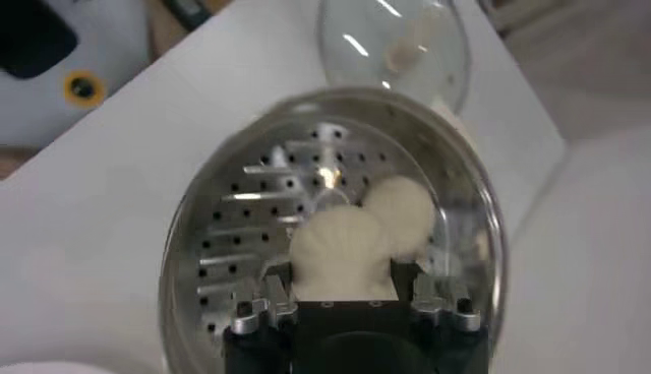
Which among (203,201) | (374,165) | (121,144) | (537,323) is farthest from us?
(537,323)

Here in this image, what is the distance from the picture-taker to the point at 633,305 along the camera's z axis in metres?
0.45

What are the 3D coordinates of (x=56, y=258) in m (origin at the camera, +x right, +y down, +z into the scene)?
(-0.290, 0.070, 0.354)

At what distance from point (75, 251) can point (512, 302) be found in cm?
63.5

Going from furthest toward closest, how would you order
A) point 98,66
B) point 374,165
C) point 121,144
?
point 98,66
point 121,144
point 374,165

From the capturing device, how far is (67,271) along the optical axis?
0.36 metres

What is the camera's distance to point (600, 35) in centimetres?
95.9

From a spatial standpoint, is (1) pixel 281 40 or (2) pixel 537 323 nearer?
(1) pixel 281 40

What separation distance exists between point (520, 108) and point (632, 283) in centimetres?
34.7

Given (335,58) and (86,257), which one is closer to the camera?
(86,257)

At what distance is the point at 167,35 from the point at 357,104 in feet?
3.49

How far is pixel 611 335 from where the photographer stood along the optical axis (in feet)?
1.45

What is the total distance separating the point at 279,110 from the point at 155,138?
0.787ft

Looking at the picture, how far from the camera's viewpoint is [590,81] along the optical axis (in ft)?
2.77

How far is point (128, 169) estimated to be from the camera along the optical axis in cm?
38.4

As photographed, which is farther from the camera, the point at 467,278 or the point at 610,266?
the point at 610,266

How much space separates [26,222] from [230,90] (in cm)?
26.3

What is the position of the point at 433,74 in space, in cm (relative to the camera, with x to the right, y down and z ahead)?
(17.8, -19.9, 56.2)

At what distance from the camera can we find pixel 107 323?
1.214 feet

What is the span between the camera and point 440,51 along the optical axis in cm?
57.1

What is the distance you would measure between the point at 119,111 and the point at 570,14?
147.5cm

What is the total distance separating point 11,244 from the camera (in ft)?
1.12

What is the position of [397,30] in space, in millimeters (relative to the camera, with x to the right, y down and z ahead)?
(111, -261, 536)
